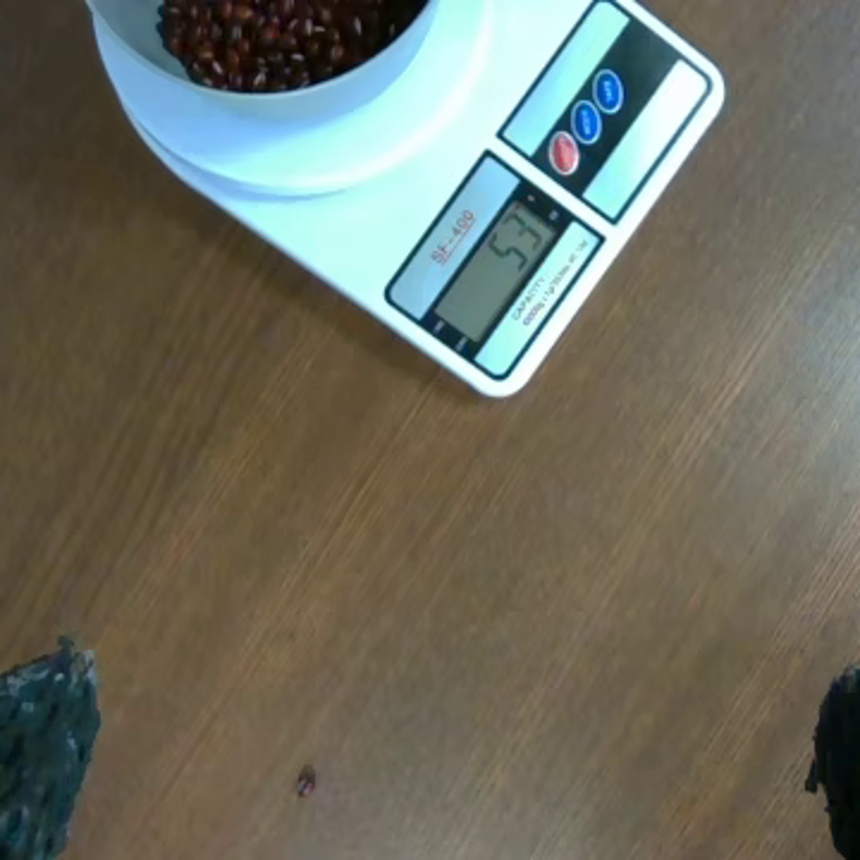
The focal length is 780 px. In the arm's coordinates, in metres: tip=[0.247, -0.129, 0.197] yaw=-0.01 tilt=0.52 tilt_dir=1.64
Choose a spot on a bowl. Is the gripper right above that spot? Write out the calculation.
Bowl: pixel (268, 106)
Where the gripper would land: (490, 549)
Gap right in the picture ≈ -0.071 m
Gap up in the picture ≈ 0.145 m
Picture right, in the arm's axes = (cos(yaw), sin(yaw)) = (cos(-0.01), sin(-0.01)) = (1.000, -0.010)
Picture up, in the arm's axes = (-sin(yaw), cos(yaw)) = (0.010, 1.000)
Move = gap right * picture right + gap up * picture up = -0.071 * (1.000, -0.010) + 0.145 * (0.010, 1.000) = (-0.070, 0.146) m
Goal = tip + move = (0.247, -0.129) + (-0.070, 0.146) = (0.177, 0.017) m
Distance to move = sqrt((-0.070)^2 + 0.146^2) = 0.162 m
Lined up (within 0.02 m)? 0.162 >= 0.02, so no
